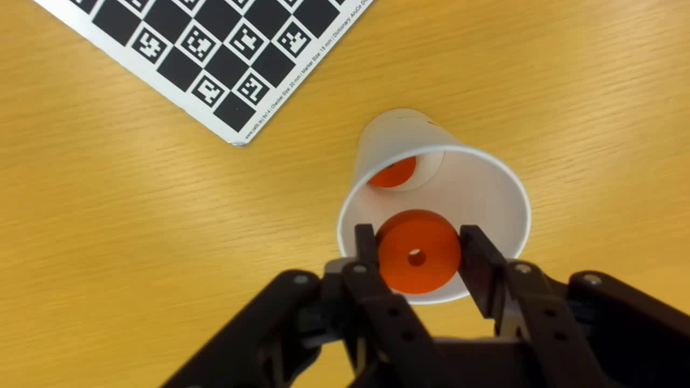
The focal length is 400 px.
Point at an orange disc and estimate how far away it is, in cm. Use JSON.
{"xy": [418, 243], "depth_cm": 16.2}
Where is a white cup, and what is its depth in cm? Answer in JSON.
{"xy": [463, 186], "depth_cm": 23.8}
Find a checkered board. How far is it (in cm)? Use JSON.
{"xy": [226, 54], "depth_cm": 23.8}
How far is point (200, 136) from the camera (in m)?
0.271
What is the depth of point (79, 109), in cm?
26.0
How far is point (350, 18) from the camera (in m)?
0.233
